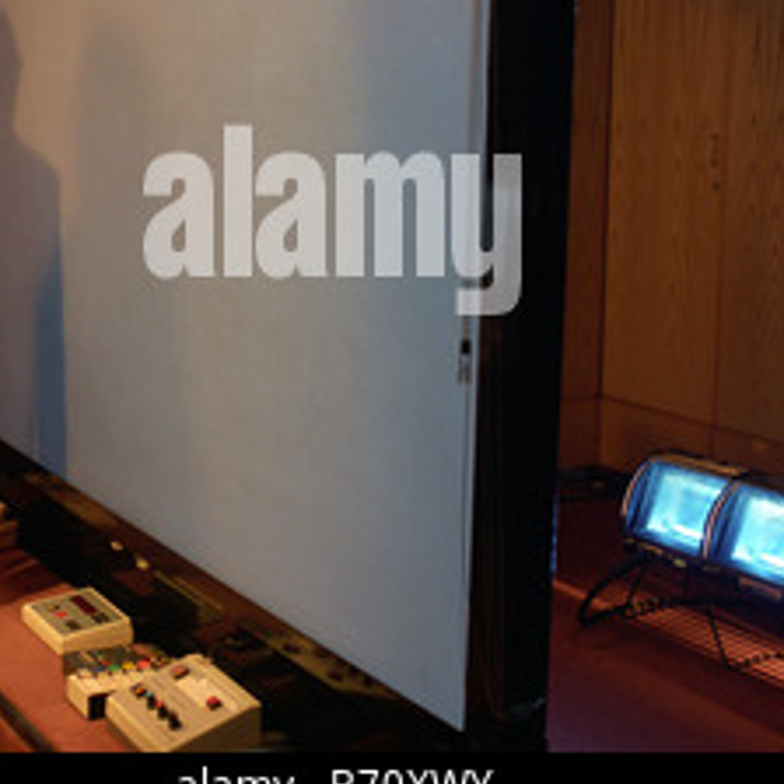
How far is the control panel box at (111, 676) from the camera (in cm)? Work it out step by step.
Endpoints: (76, 711), (155, 647)
True size ≈ 15.5 cm
Size in the image = √((155 - 76)² + (711 - 647)²) = 102 px
Focal length ≈ 1380 px
Depth = focal length · true size / size in the image = 1380 · 15.5 / 102 = 209.7 cm
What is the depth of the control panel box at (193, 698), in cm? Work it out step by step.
Endpoints: (104, 709), (261, 704)
True size ≈ 22.0 cm
Size in the image = √((261 - 104)² + (709 - 704)²) = 157 px
Depth = focal length · true size / size in the image = 1380 · 22.0 / 157 = 193.4 cm
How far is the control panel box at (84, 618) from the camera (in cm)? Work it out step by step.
Endpoints: (29, 631), (128, 616)
True size ≈ 16.7 cm
Size in the image = √((128 - 29)² + (631 - 616)²) = 100 px
Depth = focal length · true size / size in the image = 1380 · 16.7 / 100 = 230.5 cm
